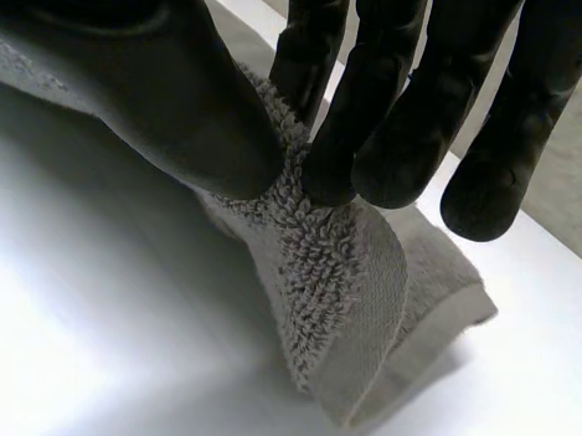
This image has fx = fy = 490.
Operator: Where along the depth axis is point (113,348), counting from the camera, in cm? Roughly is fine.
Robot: ~20 centimeters.
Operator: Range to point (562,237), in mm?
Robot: ~609 millimeters.
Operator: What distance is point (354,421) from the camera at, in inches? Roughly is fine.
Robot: ~9 inches.
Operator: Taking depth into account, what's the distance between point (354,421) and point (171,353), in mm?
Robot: ~88 millimeters.
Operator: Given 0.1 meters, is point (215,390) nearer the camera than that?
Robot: No.
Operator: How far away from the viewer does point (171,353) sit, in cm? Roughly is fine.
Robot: ~21 centimeters.
